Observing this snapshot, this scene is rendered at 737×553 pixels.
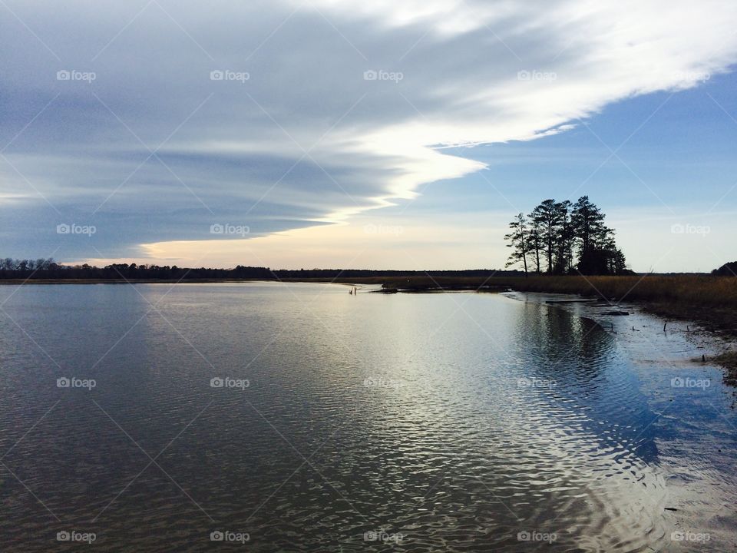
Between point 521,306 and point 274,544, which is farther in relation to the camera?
point 521,306

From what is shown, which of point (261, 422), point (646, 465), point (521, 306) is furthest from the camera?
point (521, 306)

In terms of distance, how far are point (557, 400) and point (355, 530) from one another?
12326 millimetres

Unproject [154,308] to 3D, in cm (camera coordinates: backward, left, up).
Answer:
(-7694, 3046, -454)

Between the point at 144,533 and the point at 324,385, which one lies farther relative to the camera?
the point at 324,385

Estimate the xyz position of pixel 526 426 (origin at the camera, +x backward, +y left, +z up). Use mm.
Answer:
(-17047, -4980, -4738)

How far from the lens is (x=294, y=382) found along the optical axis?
2400 cm

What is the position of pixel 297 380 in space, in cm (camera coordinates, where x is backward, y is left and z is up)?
(-2452, 322, -472)

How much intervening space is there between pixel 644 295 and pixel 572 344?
3664 centimetres

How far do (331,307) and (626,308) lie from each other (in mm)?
38065

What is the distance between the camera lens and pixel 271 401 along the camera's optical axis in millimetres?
20672

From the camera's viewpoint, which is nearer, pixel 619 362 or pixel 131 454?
pixel 131 454

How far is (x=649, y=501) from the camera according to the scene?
11406 mm

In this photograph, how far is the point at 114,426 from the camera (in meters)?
17.5

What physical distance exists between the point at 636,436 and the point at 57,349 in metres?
33.4

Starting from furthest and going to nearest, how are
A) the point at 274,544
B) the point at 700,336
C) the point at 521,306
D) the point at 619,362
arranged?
1. the point at 521,306
2. the point at 700,336
3. the point at 619,362
4. the point at 274,544

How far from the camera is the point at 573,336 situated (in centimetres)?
3909

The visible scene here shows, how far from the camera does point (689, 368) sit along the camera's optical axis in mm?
25141

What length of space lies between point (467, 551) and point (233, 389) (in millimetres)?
15169

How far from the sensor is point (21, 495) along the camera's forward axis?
40.0 ft

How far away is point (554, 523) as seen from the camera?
10586 millimetres

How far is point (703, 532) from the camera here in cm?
992

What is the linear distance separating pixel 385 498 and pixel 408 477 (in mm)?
1283
